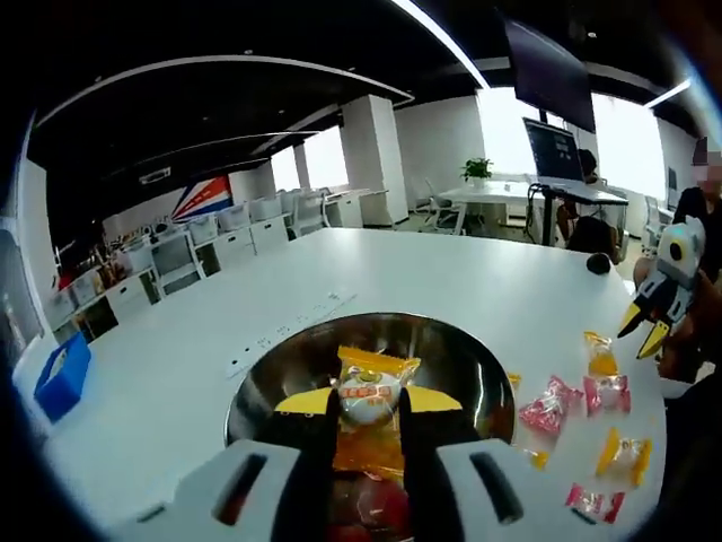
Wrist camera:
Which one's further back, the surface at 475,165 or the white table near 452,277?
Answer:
The surface at 475,165.
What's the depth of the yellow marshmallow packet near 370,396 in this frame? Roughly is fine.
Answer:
~10 centimetres.
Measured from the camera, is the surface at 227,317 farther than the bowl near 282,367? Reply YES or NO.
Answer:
YES.
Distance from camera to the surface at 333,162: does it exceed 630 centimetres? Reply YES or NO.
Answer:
NO.
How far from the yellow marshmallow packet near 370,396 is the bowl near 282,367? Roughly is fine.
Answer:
~12 centimetres.
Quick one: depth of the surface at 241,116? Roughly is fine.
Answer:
~312 centimetres.
